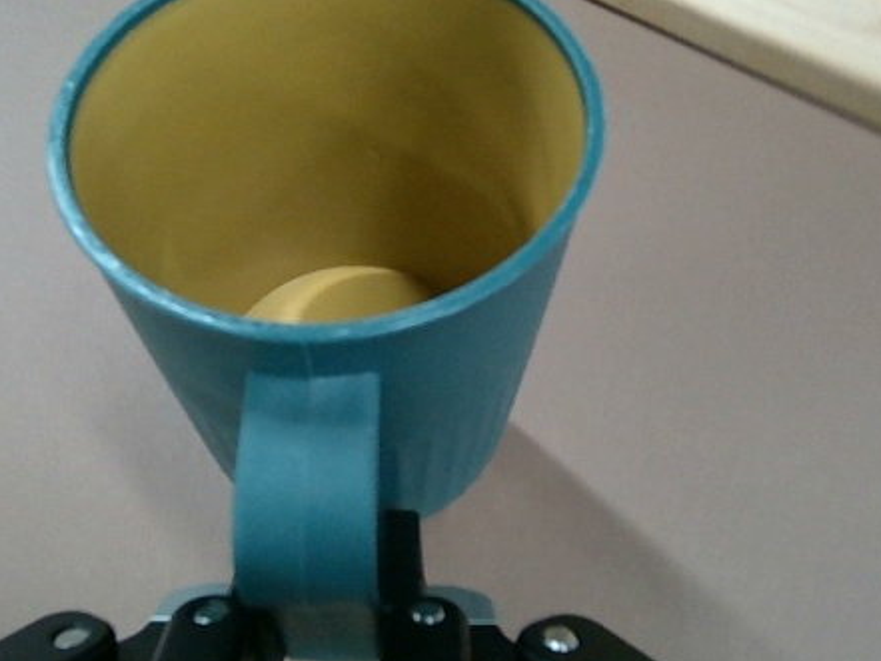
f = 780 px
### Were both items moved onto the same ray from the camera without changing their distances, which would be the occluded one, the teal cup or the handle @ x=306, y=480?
the teal cup

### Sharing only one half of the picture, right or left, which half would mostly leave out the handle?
right

